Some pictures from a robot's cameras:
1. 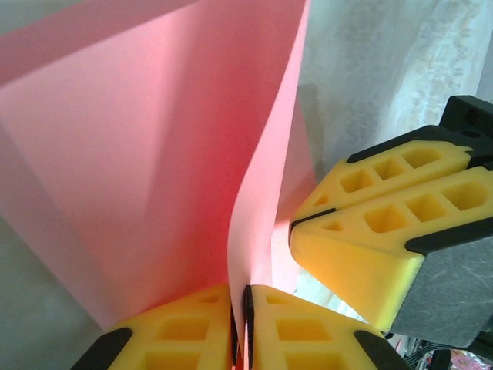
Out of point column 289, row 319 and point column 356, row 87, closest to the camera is point column 289, row 319.
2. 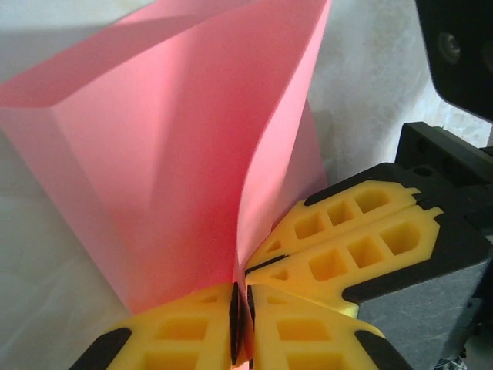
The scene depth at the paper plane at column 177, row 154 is 3.1 in.
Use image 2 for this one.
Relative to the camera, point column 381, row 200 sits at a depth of 4.2 in.
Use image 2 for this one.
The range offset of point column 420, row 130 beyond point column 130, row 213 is 2.0 in.
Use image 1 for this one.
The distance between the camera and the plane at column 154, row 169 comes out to 2.7 in.
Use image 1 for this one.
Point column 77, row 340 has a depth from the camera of 2.7 in.
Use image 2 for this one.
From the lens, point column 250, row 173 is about 3.2 in away.
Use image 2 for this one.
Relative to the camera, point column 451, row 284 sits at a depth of 3.0 in.
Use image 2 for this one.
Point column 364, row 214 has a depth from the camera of 4.0 in.
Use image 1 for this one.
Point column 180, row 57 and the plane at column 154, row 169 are 1.0 in apart.
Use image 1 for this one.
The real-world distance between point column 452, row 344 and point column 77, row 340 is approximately 4.6 in.
